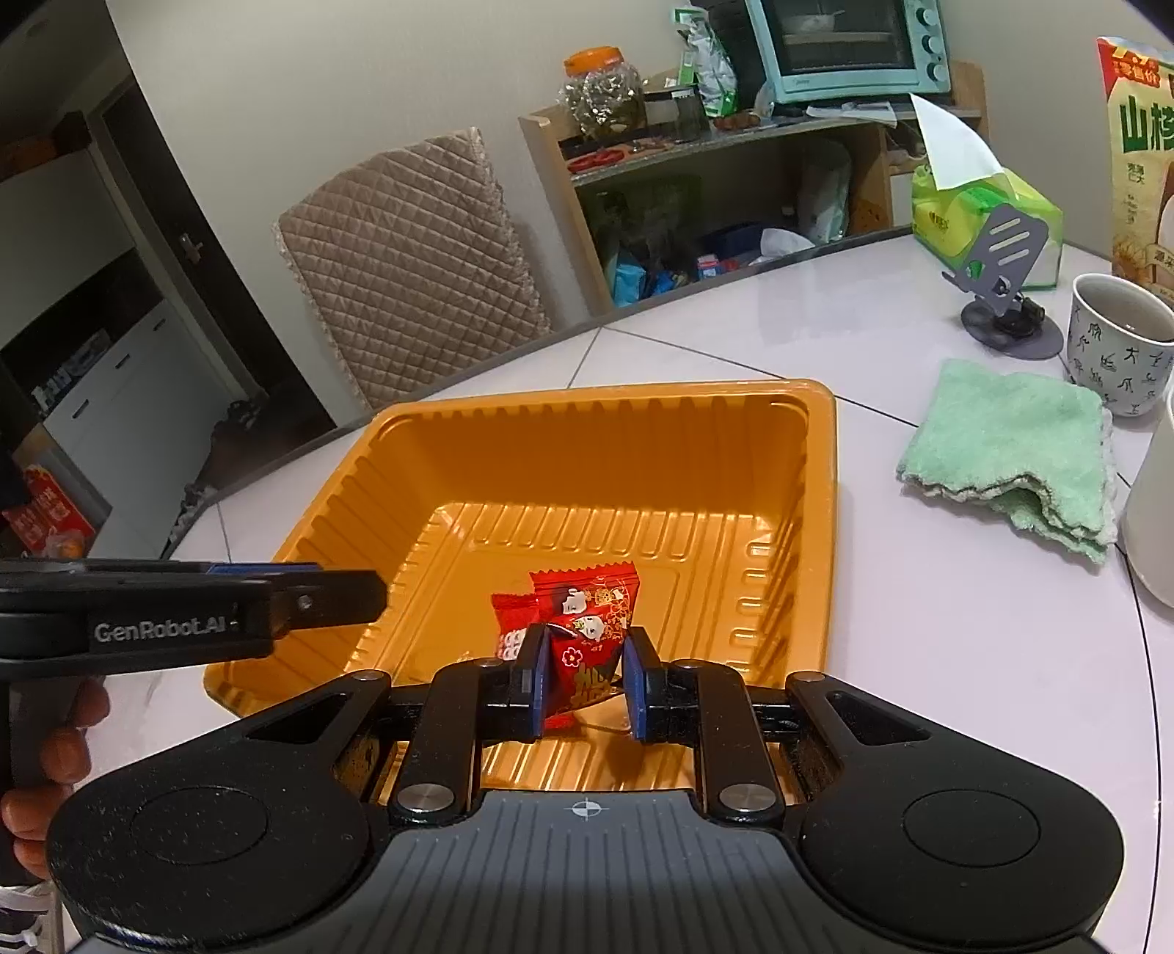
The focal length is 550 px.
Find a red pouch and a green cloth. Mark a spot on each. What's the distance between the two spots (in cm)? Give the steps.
Red pouch: at (588, 604), depth ≈ 14.1 cm
Green cloth: at (1021, 445), depth ≈ 21.4 cm
Offset across the image ≈ 22.8 cm
Depth offset = 21.4 − 14.1 = 7.3 cm
Total distance = √(offset across the image² + depth offset²) = √(22.8² + 7.3²) = 23.9 cm
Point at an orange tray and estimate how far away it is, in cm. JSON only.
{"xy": [706, 485], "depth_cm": 27.6}
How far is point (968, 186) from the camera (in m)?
0.308
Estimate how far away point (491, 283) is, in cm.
96.9
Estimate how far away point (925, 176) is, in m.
0.368
